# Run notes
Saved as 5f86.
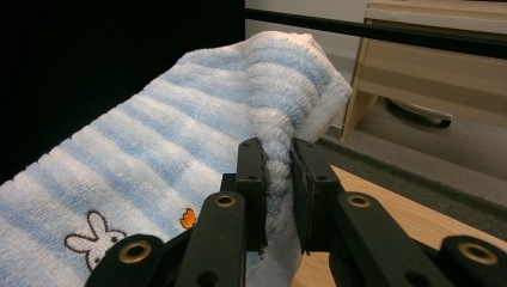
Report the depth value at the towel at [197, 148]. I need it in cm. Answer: about 12.6 cm
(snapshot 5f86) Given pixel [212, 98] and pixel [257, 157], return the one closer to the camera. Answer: pixel [257, 157]
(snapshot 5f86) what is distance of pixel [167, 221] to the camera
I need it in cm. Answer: about 10.1 cm
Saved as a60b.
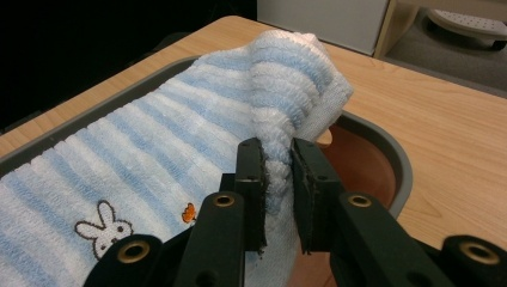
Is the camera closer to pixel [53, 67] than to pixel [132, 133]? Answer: no
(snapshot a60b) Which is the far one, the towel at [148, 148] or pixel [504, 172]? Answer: pixel [504, 172]
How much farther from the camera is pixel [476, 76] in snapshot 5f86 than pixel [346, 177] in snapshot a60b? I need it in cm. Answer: 86.2 cm
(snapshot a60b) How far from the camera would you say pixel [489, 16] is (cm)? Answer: about 95.9 cm
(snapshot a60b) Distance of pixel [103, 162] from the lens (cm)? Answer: about 12.4 cm
